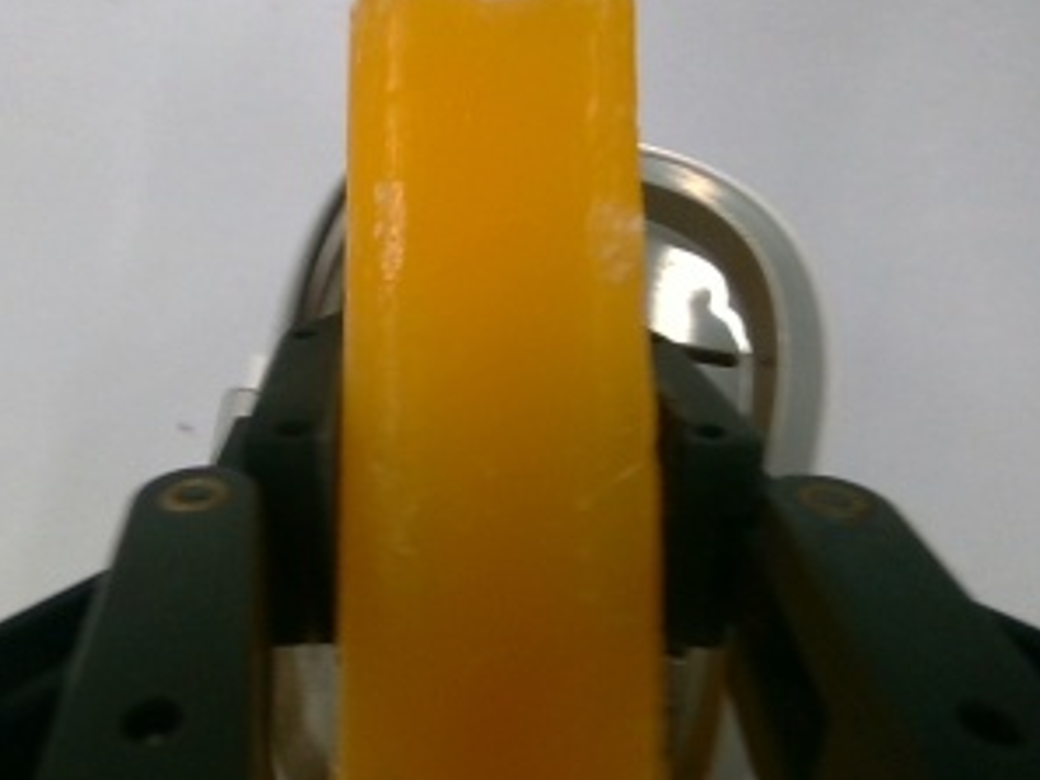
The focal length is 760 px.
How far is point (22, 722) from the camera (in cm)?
6.5
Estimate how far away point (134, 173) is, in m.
0.179
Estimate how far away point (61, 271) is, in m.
0.177
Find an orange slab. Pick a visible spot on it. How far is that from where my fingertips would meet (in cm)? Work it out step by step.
Where the fingertips would meet: pixel (454, 366), depth: about 10.8 cm
Orange slab: pixel (491, 435), depth: about 7.5 cm
Forward = object depth - fingertip depth = 7.5 - 10.8 = -3.3 cm
Right of the fingertips: about 0.2 cm
Down from the fingertips: about 0.8 cm
Straight-line distance = sqrt(forward^2 + right^2 + down^2) = sqrt((-3.3)^2 + 0.2^2 + 0.8^2) = 3.4 cm
